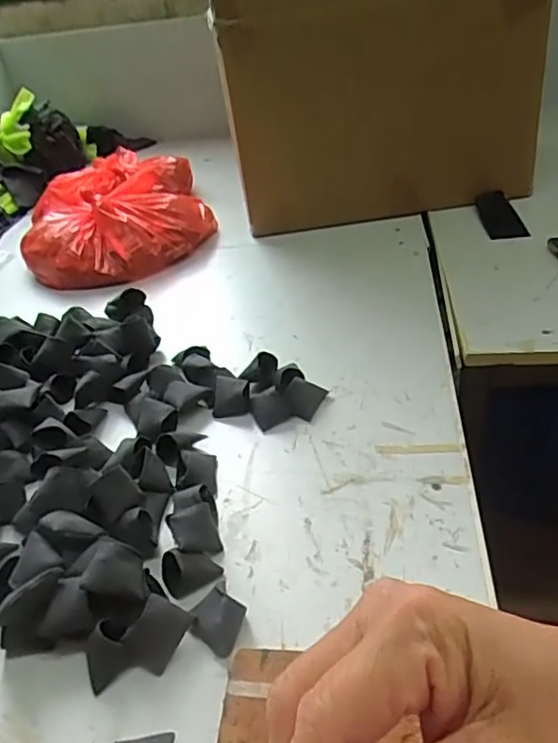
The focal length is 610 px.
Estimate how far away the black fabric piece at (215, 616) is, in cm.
43.2
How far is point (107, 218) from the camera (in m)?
0.943
